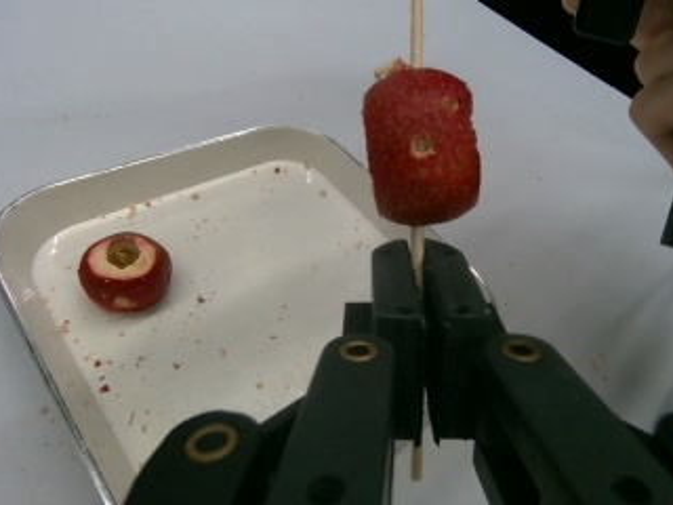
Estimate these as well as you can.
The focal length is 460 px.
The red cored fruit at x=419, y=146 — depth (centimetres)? About 7.1 centimetres.
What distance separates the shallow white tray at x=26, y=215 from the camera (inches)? That's 6.8 inches.
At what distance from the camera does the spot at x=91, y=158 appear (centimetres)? Roughly 22.1 centimetres.
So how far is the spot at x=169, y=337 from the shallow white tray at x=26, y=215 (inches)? About 2.8 inches.
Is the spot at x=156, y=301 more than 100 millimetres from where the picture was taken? yes
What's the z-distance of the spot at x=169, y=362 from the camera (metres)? Looks like 0.160 metres.
